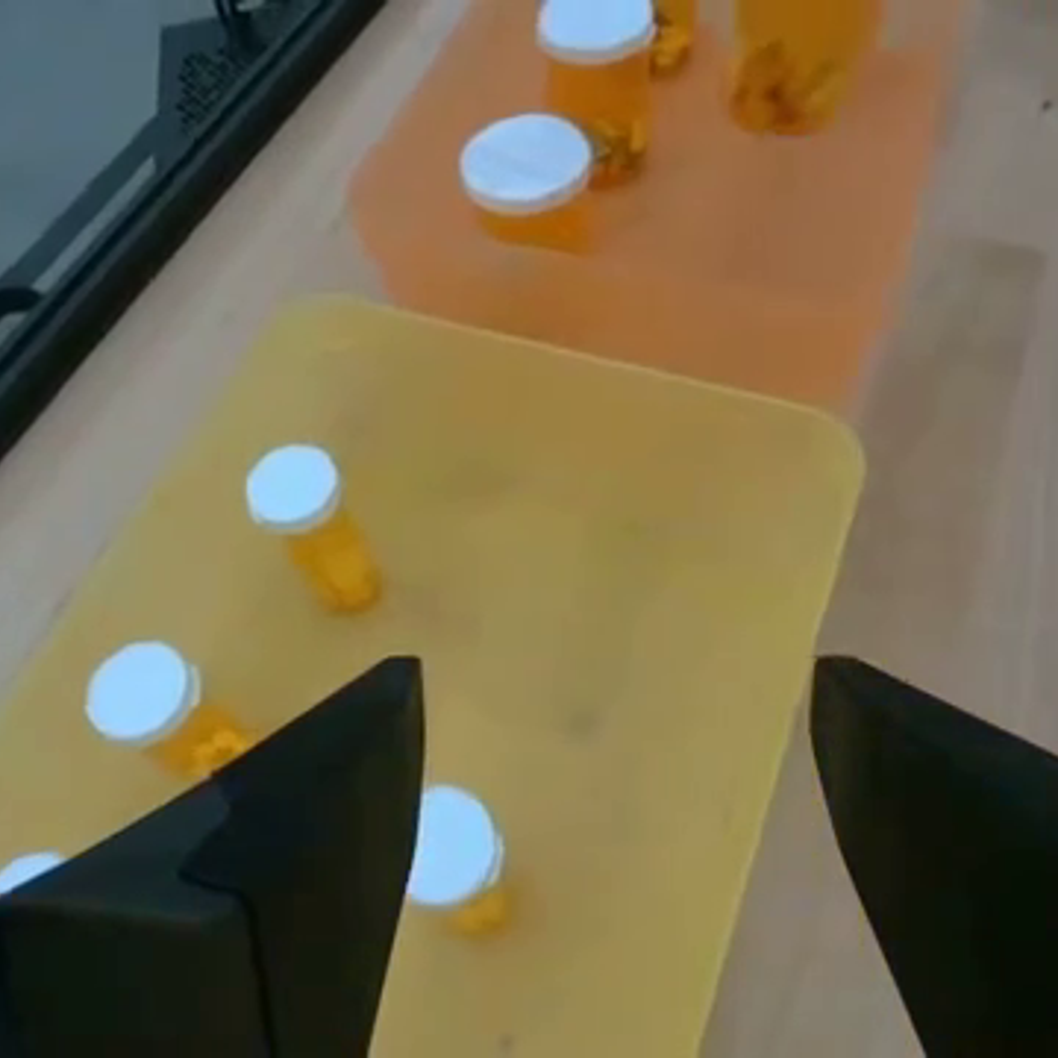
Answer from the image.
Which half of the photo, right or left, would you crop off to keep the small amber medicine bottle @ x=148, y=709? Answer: right
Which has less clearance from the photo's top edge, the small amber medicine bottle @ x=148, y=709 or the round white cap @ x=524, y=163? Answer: the round white cap
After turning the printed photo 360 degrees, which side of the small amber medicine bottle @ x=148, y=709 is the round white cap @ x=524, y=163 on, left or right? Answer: right
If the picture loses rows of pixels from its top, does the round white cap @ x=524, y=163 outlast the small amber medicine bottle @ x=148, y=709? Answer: no
